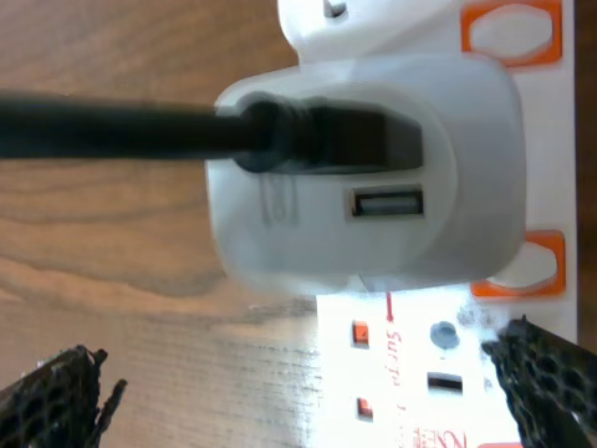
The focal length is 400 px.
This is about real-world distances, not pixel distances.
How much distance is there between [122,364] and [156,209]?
84 millimetres

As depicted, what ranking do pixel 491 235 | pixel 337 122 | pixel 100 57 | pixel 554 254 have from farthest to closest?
pixel 100 57, pixel 554 254, pixel 491 235, pixel 337 122

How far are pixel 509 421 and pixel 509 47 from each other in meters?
0.081

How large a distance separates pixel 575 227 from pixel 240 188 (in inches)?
3.11

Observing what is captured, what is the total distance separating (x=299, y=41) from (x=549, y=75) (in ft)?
0.199

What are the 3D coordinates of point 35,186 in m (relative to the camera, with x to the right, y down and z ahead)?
(-0.142, -0.021, 0.212)

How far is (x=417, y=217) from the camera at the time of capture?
7.3 cm

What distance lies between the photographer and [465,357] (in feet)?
0.340

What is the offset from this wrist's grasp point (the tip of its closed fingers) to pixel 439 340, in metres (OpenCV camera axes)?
(0.040, -0.004, 0.011)

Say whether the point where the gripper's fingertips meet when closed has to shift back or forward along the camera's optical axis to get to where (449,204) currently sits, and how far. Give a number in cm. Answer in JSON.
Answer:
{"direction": "back", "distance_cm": 2.5}

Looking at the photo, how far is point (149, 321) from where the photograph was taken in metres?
0.187

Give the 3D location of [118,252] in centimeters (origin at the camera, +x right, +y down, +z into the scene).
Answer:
(-8.6, 1.3, 19.0)

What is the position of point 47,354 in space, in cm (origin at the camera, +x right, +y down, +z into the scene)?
(-14.4, 7.5, 22.6)

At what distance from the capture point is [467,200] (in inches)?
2.73

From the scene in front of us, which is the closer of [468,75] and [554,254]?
[468,75]

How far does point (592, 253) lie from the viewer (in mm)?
111

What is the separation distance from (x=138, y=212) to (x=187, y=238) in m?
0.030

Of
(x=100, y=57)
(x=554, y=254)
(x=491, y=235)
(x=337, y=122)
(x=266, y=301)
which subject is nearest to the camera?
(x=337, y=122)

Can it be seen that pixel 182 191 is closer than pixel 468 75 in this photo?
No

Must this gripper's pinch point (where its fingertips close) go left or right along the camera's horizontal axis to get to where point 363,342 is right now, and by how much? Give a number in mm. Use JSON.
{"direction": "right", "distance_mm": 22}

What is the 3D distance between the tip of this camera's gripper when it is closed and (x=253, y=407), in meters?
0.085

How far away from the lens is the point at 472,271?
75mm

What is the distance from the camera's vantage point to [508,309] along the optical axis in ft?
0.325

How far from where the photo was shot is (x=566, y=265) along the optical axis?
0.097 m

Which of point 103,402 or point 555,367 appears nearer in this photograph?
point 555,367

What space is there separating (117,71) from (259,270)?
137mm

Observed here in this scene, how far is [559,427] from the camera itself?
69 millimetres
